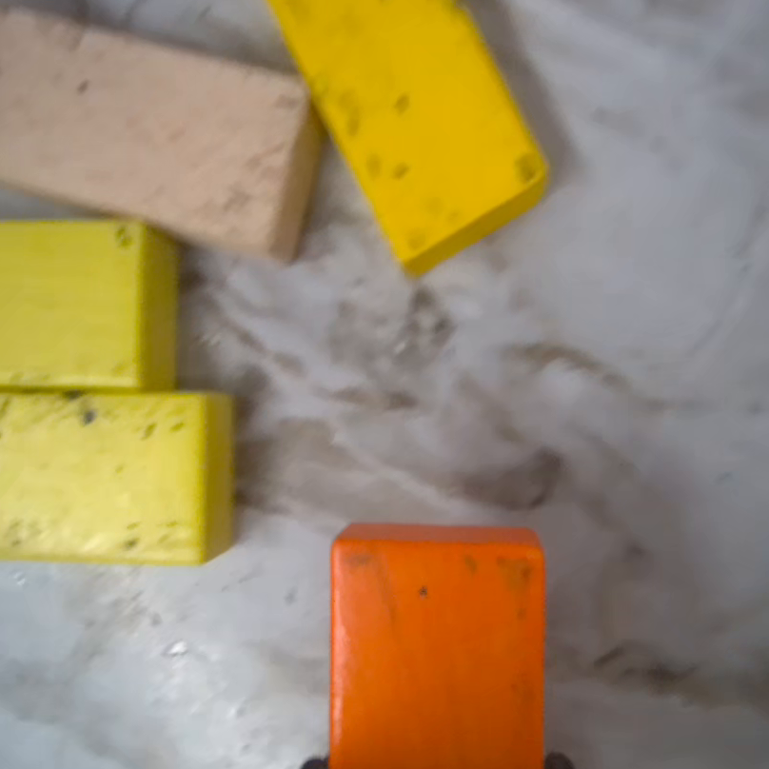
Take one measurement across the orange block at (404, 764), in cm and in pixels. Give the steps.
True size ≈ 2.8 cm
Endpoints: (329, 763), (542, 766)
Apparent size = √((542 - 329)² + (766 - 763)²) = 213 px
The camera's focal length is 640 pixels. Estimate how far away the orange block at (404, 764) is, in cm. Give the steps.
Distance = focal length · true size / apparent size = 640 · 2.8 / 213 = 8.4 cm
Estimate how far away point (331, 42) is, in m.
0.115
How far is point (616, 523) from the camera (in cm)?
12.4
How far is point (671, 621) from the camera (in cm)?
12.4
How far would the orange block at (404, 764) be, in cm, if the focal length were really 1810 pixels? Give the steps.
Distance = focal length · true size / apparent size = 1810 · 2.8 / 213 = 23.8 cm
